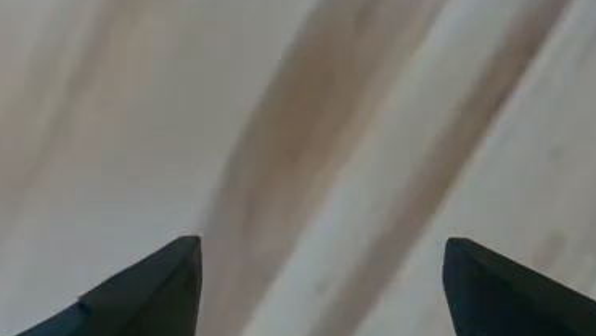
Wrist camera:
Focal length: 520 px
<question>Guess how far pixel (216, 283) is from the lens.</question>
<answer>About 22.5 centimetres.</answer>
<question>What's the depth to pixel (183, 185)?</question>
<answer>The depth is 21.7 centimetres.</answer>
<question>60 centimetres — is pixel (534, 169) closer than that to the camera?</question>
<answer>yes</answer>
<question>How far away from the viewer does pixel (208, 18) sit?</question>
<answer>Pixel (208, 18) sits about 20.5 centimetres away.</answer>
